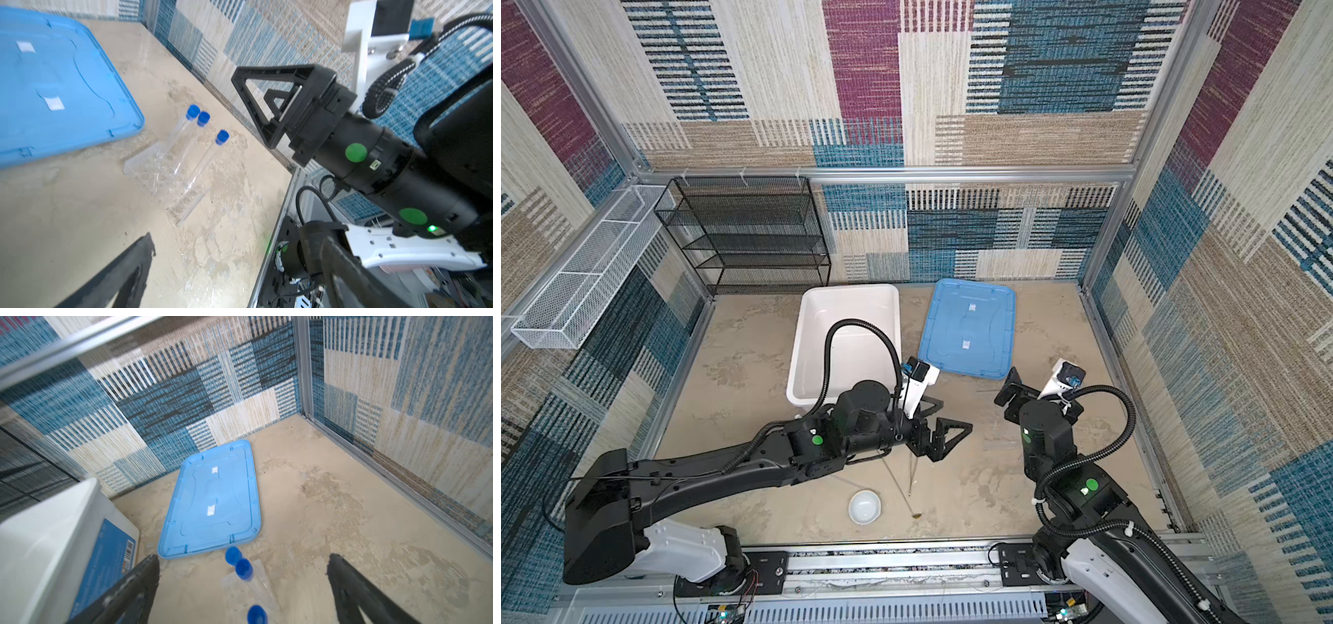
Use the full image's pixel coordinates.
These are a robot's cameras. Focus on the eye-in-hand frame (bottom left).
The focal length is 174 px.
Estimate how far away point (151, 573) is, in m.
0.088
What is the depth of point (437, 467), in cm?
31.0
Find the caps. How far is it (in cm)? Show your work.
Location: (243, 569)
Edge pixels: (239, 560), (250, 579)
Apparent size = sqrt((250 - 239)^2 + (579 - 560)^2) = 22 px
Real size ≈ 2.1 cm
Depth = focal length * real size / apparent size = 174 * 2.1 / 22 = 16.6 cm
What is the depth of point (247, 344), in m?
0.502
